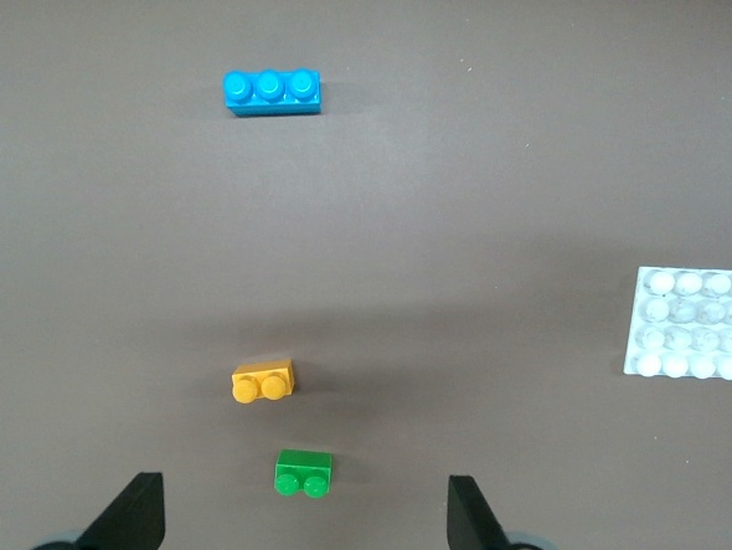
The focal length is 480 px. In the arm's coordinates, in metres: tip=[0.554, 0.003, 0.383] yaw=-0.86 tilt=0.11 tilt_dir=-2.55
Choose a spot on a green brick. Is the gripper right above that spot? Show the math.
Green brick: pixel (305, 471)
Where the gripper would land: (334, 290)
Offset right in the picture ≈ -0.035 m
Offset up in the picture ≈ -0.198 m
Picture right, in the arm's axes = (cos(yaw), sin(yaw)) = (cos(-0.86), sin(-0.86)) = (0.652, -0.758)
Picture up, in the arm's axes = (-sin(yaw), cos(yaw)) = (0.758, 0.652)
Move = offset right × picture right + offset up × picture up = -0.035 × (0.652, -0.758) + (-0.198) × (0.758, 0.652) = (-0.173, -0.103) m
Target = tip + move = (0.554, 0.003) + (-0.173, -0.103) = (0.381, -0.100) m
Distance to move = √((-0.173)² + (-0.103)²) = 0.201 m
Lined up (within 0.02 m)? 0.201 ≥ 0.02, so no
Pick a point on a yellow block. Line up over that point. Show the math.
Yellow block: pixel (262, 379)
Where the gripper would land: (334, 290)
Offset right in the picture ≈ -0.080 m
Offset up in the picture ≈ -0.091 m
Picture right, in the arm's axes = (cos(yaw), sin(yaw)) = (cos(-0.86), sin(-0.86)) = (0.652, -0.758)
Picture up, in the arm's axes = (-sin(yaw), cos(yaw)) = (0.758, 0.652)
Move = offset right × picture right + offset up × picture up = -0.080 × (0.652, -0.758) + (-0.091) × (0.758, 0.652) = (-0.121, 0.001) m
Target = tip + move = (0.554, 0.003) + (-0.121, 0.001) = (0.433, 0.004) m
Distance to move = √((-0.121)² + 0.001²) = 0.121 m
Lined up before the move (within 0.02 m)? 0.121 ≥ 0.02, so no
